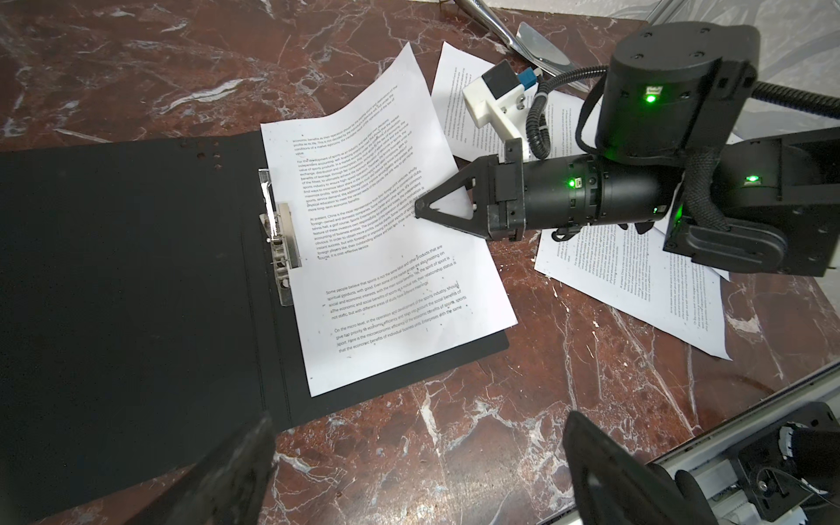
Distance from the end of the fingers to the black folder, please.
From the end effector fingertips to the black folder it is 0.289m.

